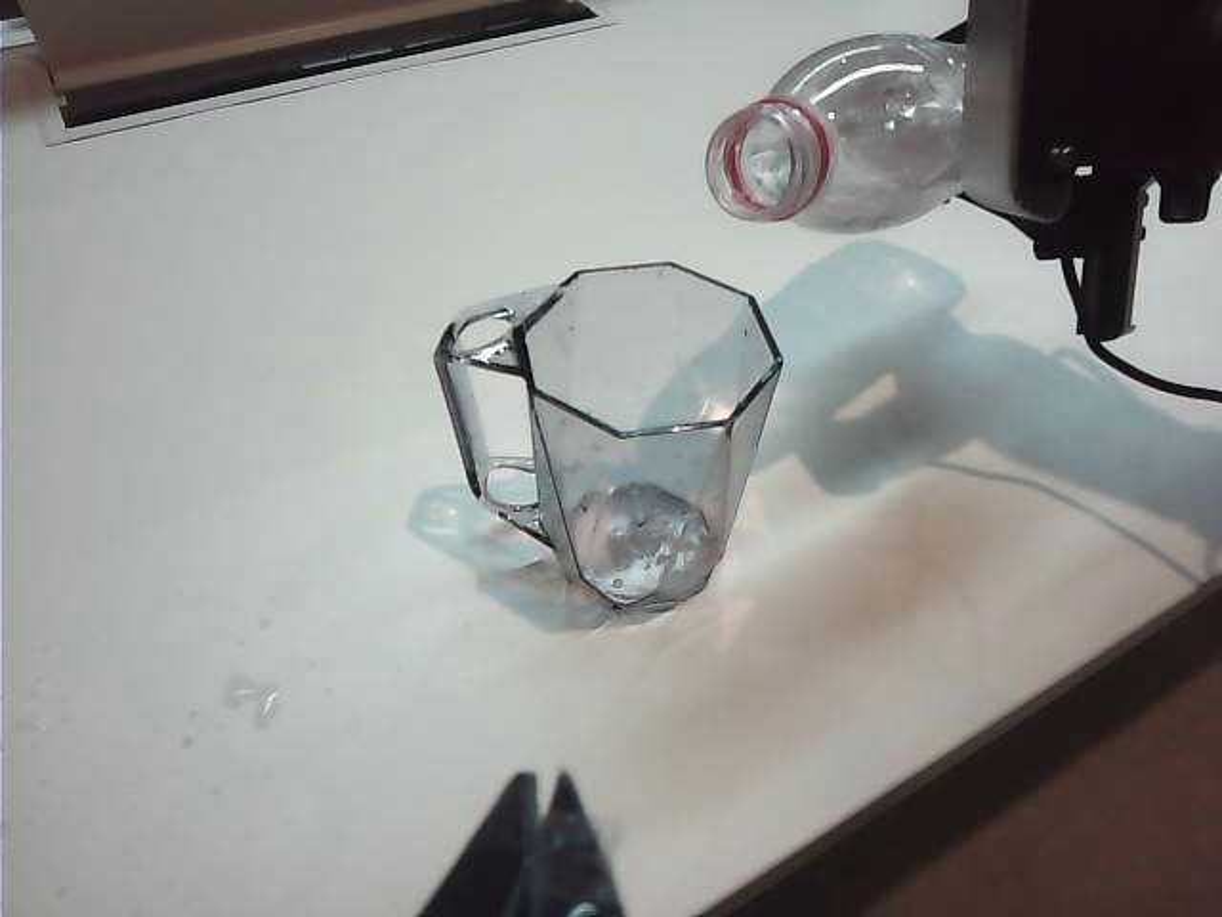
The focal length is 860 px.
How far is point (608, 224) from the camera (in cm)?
47.9
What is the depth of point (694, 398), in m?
0.305
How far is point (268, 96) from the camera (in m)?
0.562
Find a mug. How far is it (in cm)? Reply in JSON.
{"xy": [638, 432], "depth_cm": 24.3}
